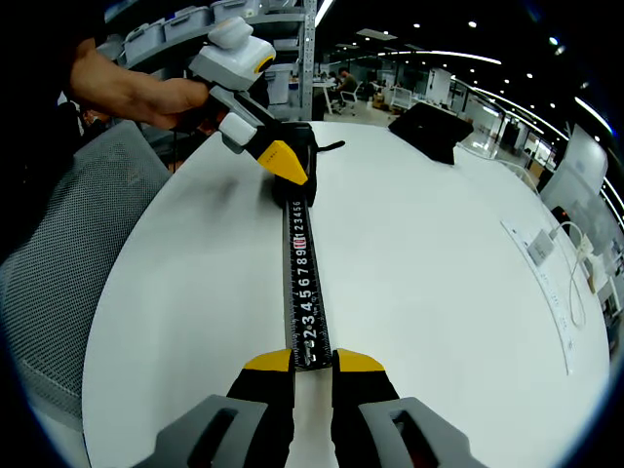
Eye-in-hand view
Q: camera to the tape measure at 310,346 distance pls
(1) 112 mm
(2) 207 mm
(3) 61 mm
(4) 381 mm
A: 1
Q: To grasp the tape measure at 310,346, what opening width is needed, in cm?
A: 2.4 cm
